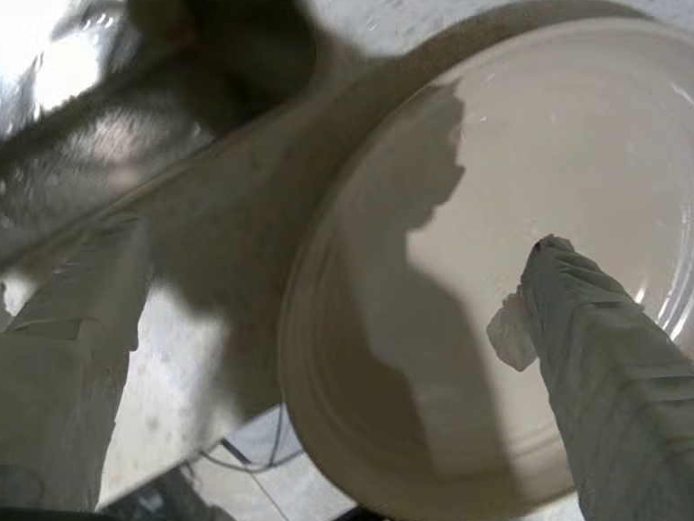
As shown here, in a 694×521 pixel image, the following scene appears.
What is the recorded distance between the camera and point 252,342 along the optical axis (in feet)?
0.69

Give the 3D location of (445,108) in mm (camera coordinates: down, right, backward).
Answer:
(-49, 31, -194)

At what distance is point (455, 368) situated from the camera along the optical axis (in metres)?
0.24

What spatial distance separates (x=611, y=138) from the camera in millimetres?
221

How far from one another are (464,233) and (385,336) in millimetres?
48

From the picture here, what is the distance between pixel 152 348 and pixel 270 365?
45mm

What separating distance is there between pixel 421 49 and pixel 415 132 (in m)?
0.03

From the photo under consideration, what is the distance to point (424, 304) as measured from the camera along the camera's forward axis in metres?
0.22

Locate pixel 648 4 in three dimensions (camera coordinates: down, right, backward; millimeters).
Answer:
(-88, 104, -215)

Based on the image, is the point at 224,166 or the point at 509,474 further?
the point at 509,474

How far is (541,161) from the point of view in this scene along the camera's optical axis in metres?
0.22

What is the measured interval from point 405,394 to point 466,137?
0.336 feet

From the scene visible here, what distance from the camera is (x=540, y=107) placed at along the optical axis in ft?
0.68

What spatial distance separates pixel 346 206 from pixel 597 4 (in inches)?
4.38

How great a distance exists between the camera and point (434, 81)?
0.617ft

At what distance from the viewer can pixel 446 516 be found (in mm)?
236

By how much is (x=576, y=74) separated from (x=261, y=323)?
13.8cm

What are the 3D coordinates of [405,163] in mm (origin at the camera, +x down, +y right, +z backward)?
(-32, 19, -197)

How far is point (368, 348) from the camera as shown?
0.22m
